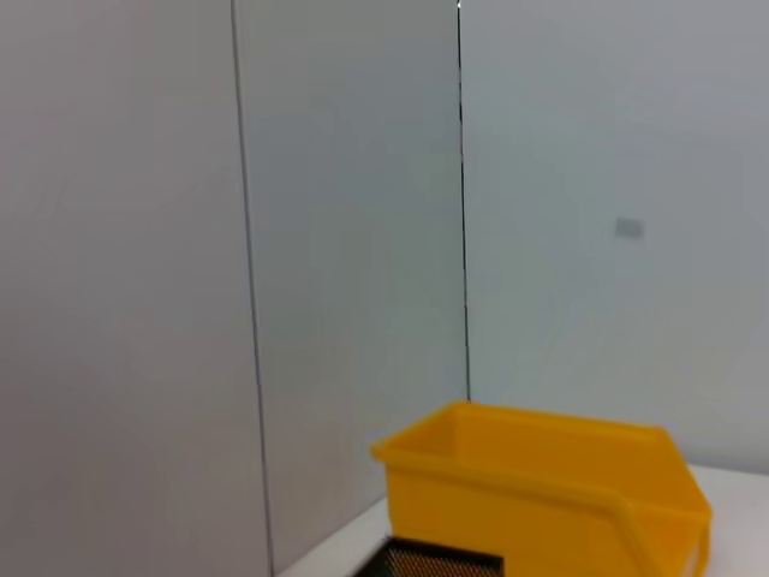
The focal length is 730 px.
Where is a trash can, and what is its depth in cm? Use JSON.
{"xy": [542, 492], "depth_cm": 48.5}
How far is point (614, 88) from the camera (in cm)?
83.1
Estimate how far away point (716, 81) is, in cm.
78.3
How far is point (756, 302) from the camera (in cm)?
79.7
